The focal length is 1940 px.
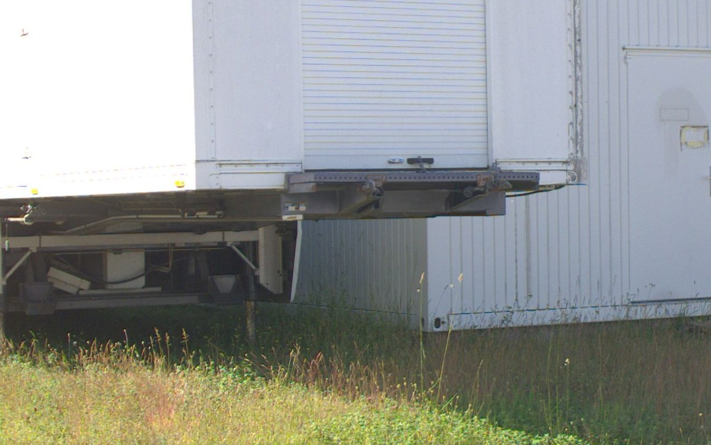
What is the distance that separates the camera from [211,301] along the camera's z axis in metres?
14.8

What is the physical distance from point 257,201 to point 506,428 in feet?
6.54

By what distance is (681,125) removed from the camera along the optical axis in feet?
51.2

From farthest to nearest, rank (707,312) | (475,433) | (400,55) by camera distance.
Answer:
(707,312)
(400,55)
(475,433)

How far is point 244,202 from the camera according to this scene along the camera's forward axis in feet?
36.5

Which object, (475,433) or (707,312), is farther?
(707,312)

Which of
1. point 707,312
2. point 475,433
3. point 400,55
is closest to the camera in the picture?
point 475,433

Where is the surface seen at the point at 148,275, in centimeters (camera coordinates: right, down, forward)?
(-158, 40, 1479)

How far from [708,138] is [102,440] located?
7348 mm

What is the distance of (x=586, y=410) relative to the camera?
10.7m

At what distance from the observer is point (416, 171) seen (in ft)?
35.5

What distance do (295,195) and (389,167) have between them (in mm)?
624

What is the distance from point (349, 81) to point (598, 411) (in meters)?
2.32

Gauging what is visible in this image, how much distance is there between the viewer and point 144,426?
35.9ft

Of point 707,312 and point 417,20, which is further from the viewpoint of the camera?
point 707,312

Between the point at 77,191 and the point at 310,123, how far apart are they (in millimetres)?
2226

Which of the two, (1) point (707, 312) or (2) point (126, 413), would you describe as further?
(1) point (707, 312)

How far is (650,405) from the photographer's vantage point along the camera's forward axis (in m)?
10.9

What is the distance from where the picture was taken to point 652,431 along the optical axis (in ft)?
33.3

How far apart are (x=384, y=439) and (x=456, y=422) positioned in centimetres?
47

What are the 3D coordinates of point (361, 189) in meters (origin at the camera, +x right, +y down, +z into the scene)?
(0.03, -0.18, 10.26)

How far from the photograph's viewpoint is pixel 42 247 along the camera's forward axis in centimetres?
1409

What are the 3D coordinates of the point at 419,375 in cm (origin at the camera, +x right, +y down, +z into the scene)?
(37, 87, 1105)
